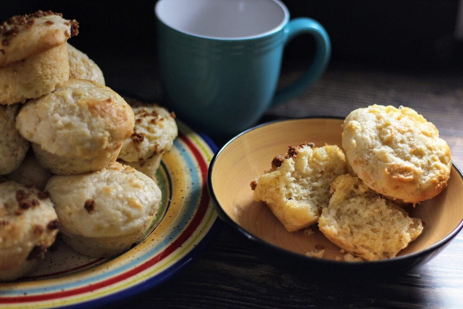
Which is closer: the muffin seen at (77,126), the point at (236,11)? the muffin seen at (77,126)
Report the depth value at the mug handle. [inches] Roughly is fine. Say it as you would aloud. twenty-four inches
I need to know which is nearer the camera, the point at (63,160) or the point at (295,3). the point at (63,160)
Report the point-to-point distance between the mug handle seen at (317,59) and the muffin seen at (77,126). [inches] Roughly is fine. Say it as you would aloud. nine inches
